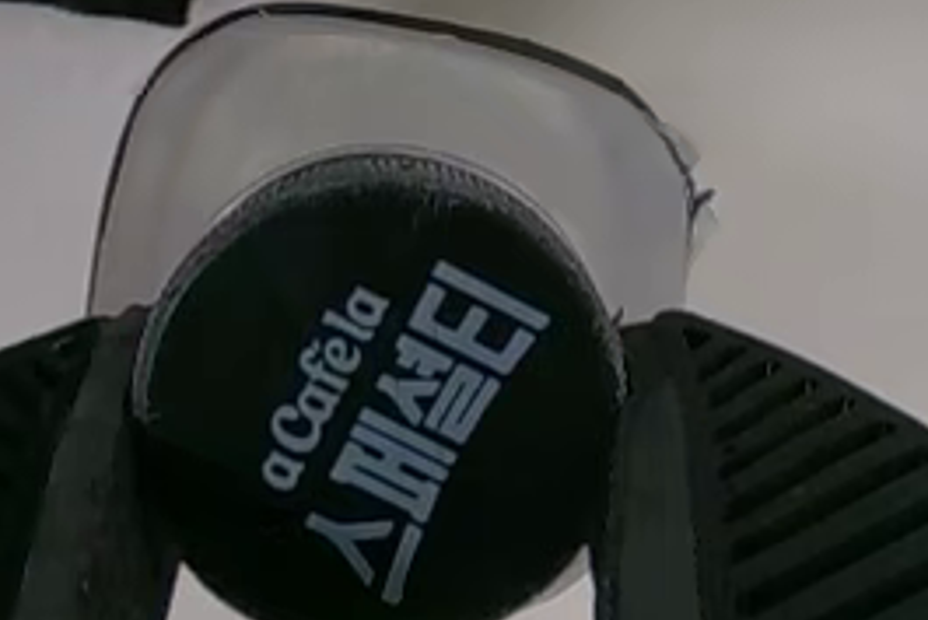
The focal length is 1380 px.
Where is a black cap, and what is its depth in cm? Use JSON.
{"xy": [379, 383], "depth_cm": 10.7}
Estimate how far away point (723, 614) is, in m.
0.082
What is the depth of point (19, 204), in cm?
32.1
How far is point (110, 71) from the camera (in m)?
0.322
